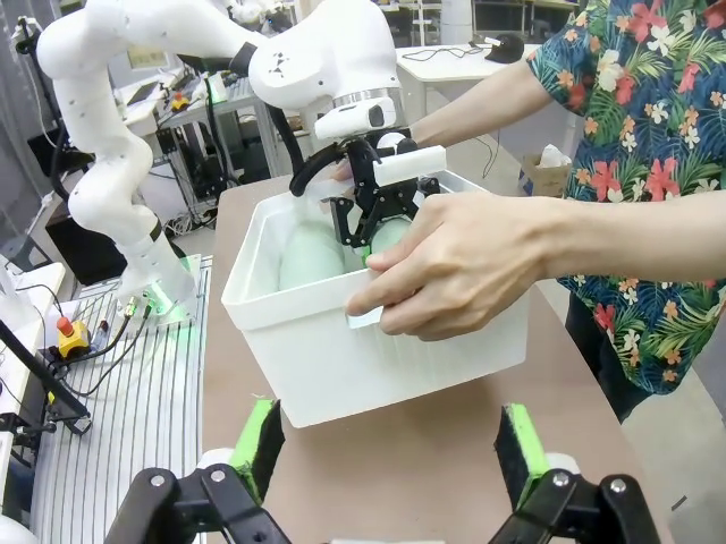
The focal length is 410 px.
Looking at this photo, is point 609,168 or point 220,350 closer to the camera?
point 609,168

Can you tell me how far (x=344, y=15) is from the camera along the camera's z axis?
389 millimetres

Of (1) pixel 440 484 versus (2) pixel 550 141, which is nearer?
(1) pixel 440 484

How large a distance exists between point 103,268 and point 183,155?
2.796 ft

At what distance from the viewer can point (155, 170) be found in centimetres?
224.6

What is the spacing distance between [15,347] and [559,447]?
830 mm

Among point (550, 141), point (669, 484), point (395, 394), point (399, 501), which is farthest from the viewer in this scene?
point (550, 141)

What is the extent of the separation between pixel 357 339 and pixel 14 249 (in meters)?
2.760

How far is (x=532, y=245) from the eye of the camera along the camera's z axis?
0.853ft

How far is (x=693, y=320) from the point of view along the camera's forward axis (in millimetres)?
448

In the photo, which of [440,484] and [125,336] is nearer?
[440,484]

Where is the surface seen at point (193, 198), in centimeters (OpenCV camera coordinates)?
(-109.0, -55.3, 243.2)

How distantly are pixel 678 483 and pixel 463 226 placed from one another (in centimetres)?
161.2

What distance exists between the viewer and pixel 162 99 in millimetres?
2160

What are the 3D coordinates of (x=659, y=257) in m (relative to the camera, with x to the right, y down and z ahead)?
(0.229, -0.021, 0.258)

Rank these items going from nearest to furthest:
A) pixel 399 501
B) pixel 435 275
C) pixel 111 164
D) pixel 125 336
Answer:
pixel 435 275 < pixel 399 501 < pixel 111 164 < pixel 125 336

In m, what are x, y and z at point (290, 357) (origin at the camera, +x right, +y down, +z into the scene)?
(-0.065, 0.065, 0.357)

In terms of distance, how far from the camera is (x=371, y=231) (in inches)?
19.61

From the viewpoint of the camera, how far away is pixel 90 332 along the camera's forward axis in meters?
0.911

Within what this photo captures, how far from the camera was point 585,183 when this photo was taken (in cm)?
57.1

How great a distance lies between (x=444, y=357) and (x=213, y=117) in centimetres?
213.4

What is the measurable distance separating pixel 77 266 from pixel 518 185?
2827 mm

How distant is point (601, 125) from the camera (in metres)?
0.498
